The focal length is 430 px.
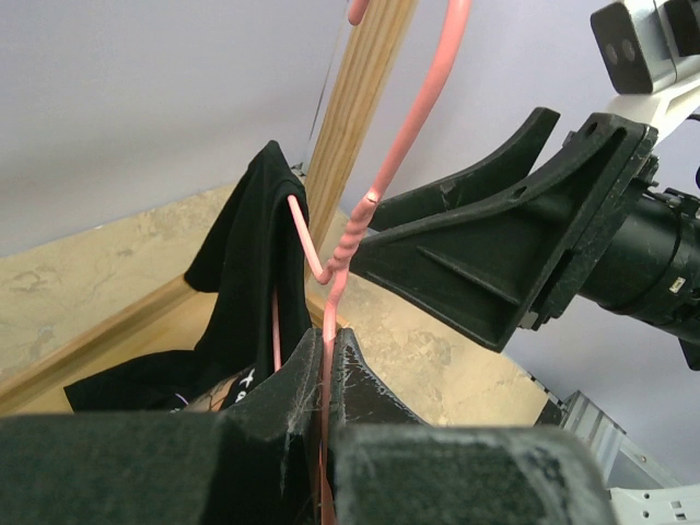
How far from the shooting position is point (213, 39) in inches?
24.35

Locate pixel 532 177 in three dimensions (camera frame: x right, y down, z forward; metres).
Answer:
(0.070, -0.035, 0.169)

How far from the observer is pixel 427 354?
2.357ft

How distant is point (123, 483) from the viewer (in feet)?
0.097

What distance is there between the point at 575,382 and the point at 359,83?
0.646 meters

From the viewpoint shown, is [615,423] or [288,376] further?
[615,423]

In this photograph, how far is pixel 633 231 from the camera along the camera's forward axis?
0.610 ft

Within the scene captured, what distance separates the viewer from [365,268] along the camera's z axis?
0.639ft

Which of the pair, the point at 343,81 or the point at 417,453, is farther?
the point at 343,81

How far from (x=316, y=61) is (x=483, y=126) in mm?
347

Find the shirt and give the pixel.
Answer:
[246, 263]

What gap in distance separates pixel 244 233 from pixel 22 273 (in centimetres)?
49.3

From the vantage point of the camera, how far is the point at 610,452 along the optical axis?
0.691 m

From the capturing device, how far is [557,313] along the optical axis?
0.191 metres

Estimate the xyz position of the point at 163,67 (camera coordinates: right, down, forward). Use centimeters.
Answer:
(-26.9, -27.9, 59.0)

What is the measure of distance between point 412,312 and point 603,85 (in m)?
0.448

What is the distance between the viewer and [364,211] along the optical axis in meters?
0.138

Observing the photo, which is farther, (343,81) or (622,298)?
(343,81)
